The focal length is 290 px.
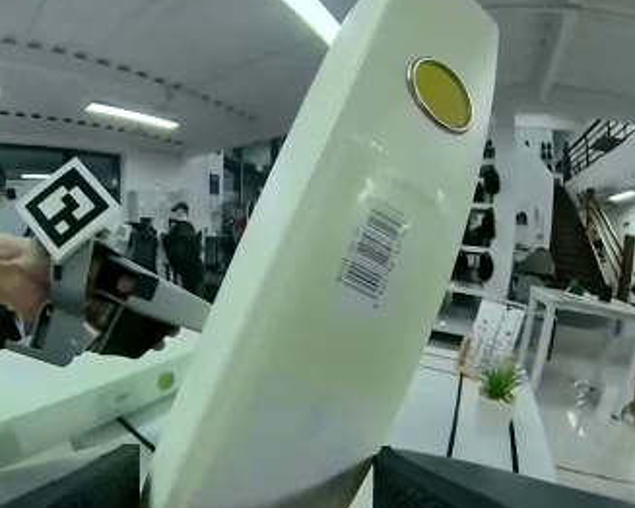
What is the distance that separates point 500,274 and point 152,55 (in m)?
4.184

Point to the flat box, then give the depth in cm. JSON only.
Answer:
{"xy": [61, 398], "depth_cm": 20.9}

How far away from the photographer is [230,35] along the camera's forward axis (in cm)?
237.0

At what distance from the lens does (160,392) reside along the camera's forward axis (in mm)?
325

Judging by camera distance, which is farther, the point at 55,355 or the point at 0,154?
the point at 0,154

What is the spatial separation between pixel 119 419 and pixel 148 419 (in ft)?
0.124

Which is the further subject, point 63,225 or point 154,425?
point 154,425

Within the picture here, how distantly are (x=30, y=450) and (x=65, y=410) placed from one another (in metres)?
0.063

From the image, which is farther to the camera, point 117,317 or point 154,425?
point 154,425

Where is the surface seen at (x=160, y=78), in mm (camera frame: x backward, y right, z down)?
(-2866, -1675, -2077)

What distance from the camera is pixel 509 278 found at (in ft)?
10.230

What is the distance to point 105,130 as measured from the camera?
3956 millimetres

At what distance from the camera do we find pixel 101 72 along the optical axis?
236.9 cm

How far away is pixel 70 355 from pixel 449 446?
41.1cm

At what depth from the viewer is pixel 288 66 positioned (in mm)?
3000

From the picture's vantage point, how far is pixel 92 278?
0.189m

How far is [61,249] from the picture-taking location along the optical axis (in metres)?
0.170

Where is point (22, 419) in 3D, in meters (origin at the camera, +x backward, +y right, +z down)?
(-0.168, -0.286, 0.155)
